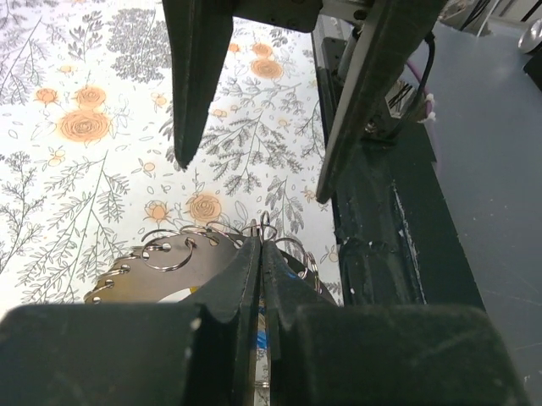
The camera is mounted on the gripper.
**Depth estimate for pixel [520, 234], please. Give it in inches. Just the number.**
13.1

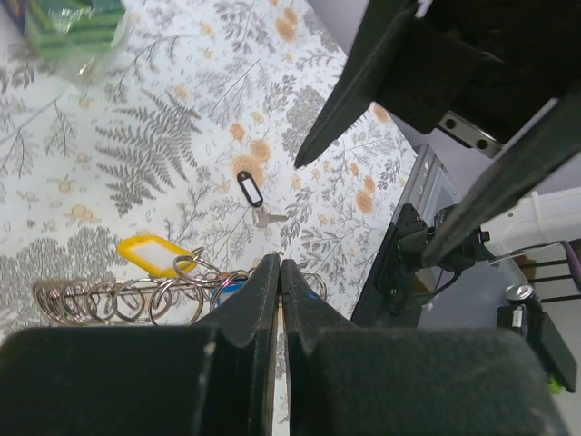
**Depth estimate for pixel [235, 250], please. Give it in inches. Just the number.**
15.8

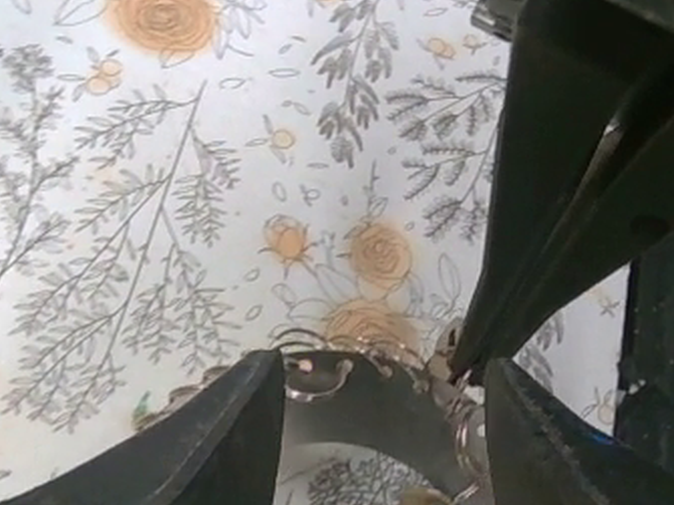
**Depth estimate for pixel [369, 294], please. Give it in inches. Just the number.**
12.5

